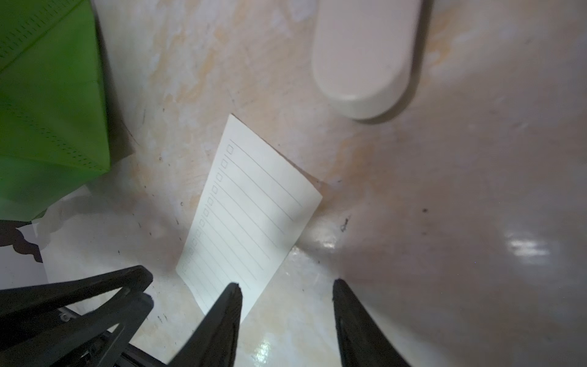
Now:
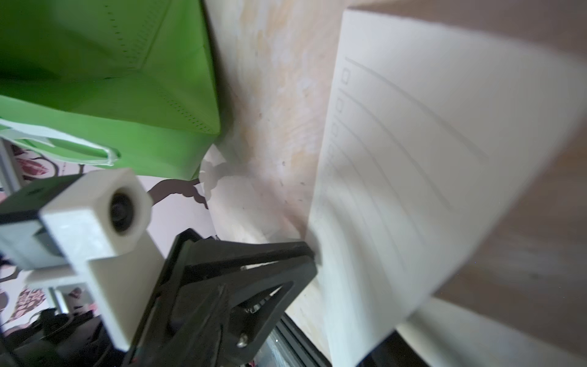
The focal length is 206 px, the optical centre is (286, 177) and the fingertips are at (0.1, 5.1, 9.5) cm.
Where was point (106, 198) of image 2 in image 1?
out of view
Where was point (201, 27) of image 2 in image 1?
[95, 61]
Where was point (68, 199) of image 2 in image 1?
out of view
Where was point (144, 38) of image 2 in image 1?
[4, 49]
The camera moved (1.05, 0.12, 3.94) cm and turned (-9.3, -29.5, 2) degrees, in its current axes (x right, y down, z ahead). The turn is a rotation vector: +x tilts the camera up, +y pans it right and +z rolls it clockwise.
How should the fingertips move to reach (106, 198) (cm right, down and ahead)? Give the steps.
In image 1: out of view, so can't triangulate
Depth ≈ 8.9 cm
Right of the camera = (x − centre x) × depth / focal length = (106 − 286) × 8.9 / 206 = -7.8 cm
Down from the camera = (y − centre y) × depth / focal length = (198 − 177) × 8.9 / 206 = 0.9 cm
Offset = (right, down, depth) − fingertips = (-7.8, 0.9, 8.9) − (0.1, 5.1, 9.5) = (-7.9, -4.2, -0.6) cm
If I closed now, would that point be between the fingertips? no
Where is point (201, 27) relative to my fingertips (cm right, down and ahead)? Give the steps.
In image 1: (95, 61)
Lens distortion: small
Without the rotation = (95, 61) rotated by (9.3, 29.5, -2) degrees = (226, 56)
Shift in y = 56 − 27 = 29 px
Pixels from centre = 56 − 177 = -121 px
Depth = (focal length × move down − pixels from centre × move ahead) / shift = (206 × 0.12 − (-121) × 3.94) / 29 = (24.72 − (-476.74)) / 29 = 501.46 / 29 = 17.3 cm
Right of the camera ≈ -7.2 cm
Down from the camera ≈ -11.8 cm
Offset = (right, down, depth) − fingertips = (-7.2, -11.8, 17.3) − (0.1, 5.1, 9.5) = (-7.3, -16.9, 7.8) cm
If I closed now, would that point be between the fingertips? no
